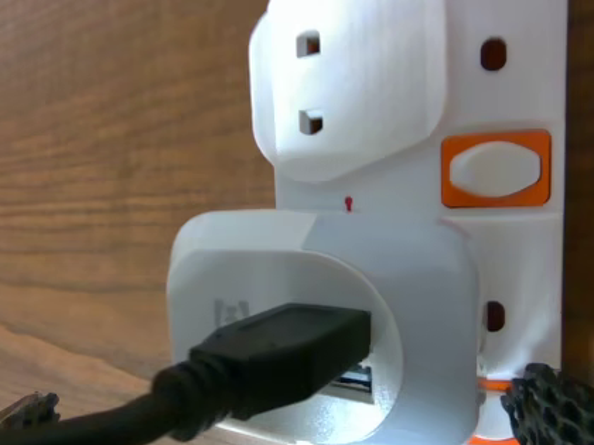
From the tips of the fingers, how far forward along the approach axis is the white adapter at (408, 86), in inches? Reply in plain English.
Only counting the approach direction, the white adapter at (408, 86) is forward of the fingertip plane by 1.3 inches.
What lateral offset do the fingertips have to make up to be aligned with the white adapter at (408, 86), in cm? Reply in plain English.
Lining my fingers up with the white adapter at (408, 86) takes a sideways move of 3.1 centimetres right.
